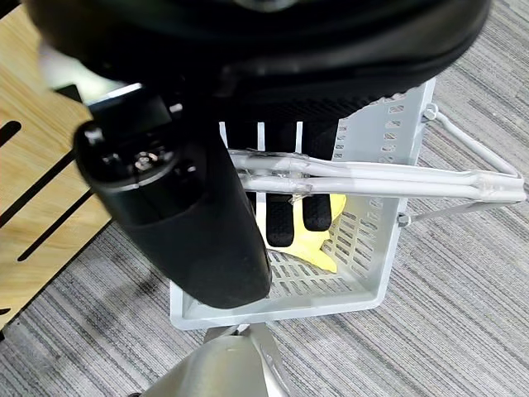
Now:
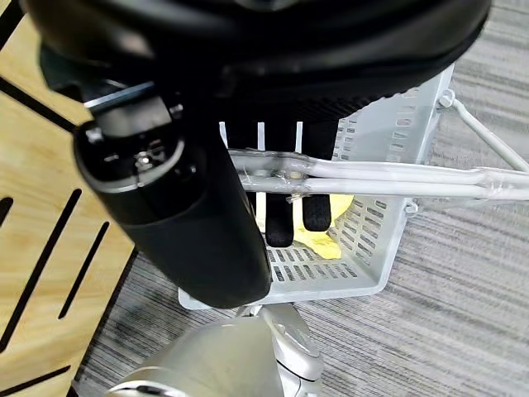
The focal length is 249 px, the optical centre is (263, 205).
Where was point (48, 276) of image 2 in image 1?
[31, 216]
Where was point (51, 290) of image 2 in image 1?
[29, 231]
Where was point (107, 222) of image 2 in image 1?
hidden
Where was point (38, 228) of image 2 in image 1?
[41, 165]
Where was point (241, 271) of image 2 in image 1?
on the gripper
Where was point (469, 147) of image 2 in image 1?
[477, 231]
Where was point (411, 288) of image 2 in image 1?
[379, 343]
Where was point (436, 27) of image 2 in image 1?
on the gripper
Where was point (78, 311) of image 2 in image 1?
[47, 258]
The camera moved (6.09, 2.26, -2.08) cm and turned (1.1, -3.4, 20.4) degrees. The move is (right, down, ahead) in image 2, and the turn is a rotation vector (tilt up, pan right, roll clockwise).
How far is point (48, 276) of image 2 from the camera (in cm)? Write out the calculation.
Same point in image 1: (31, 216)
Lens distortion: small
With the camera's turn undone = (31, 216) rotated by (-1.1, 3.4, -20.4) degrees = (74, 294)
Parallax in x = 74 − 48 = 26 px
Pixels from centre = 74 − 263 = -189 px
Depth = (focal length × move right − pixels from centre × move ahead) ÷ parallax = (249 × 6.09 − (-189) × (-2.08)) ÷ 26 = (1516.41 − 393.12) ÷ 26 = 1123.29 ÷ 26 = 43.2 cm
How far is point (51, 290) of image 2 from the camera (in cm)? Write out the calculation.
Same point in image 1: (29, 231)
Lens distortion: small
With the camera's turn undone = (29, 231) rotated by (-1.1, 3.4, -20.4) degrees = (77, 308)
Parallax in x = 77 − 51 = 26 px
Pixels from centre = 77 − 263 = -186 px
Depth = (focal length × move right − pixels from centre × move ahead) ÷ parallax = (249 × 6.09 − (-186) × (-2.08)) ÷ 26 = (1516.41 − 386.88) ÷ 26 = 1129.53 ÷ 26 = 43.4 cm
